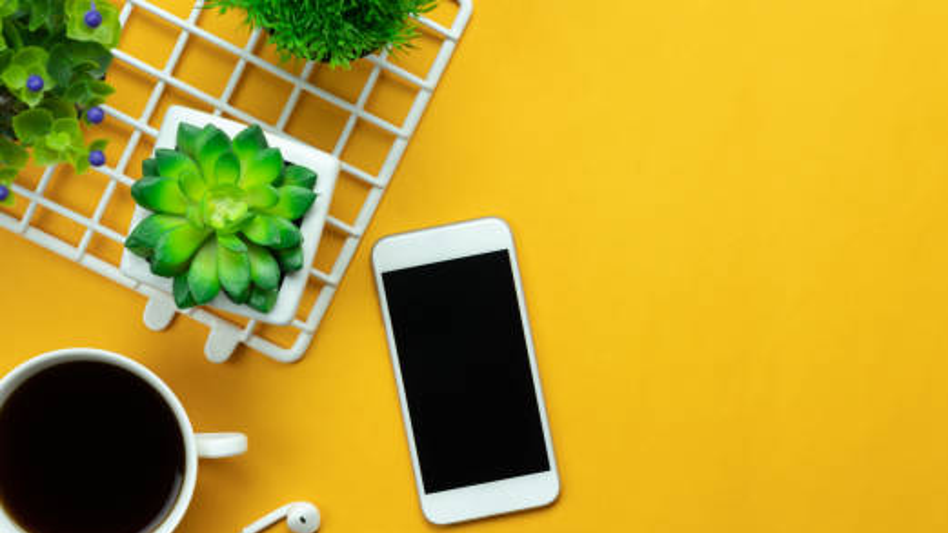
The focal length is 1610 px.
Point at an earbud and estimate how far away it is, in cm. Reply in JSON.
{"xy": [293, 521], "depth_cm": 76.6}
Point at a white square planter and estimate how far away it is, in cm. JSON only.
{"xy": [308, 221], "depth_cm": 67.3}
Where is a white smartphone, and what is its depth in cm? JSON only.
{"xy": [466, 372], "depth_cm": 77.0}
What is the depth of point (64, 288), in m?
0.757
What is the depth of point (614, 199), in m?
0.778
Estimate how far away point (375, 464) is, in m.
0.776
